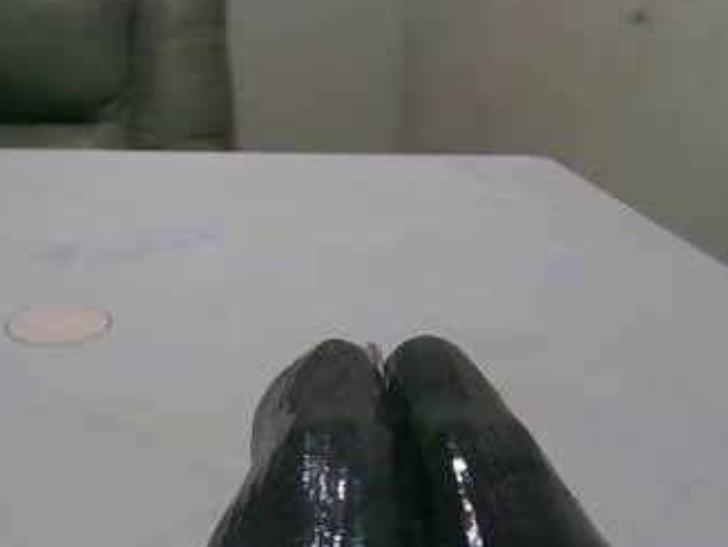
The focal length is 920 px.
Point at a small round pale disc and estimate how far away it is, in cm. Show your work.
Location: (61, 324)
Edge pixels: (7, 325), (110, 325)
Size in the image = 110 - 7 = 103 px
True size ≈ 4.9 cm
Depth = focal length × true size / size in the image = 920 × 4.9 / 103 = 43.8 cm
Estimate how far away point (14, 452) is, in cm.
33.3
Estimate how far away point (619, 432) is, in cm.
35.8
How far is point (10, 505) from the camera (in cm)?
30.1
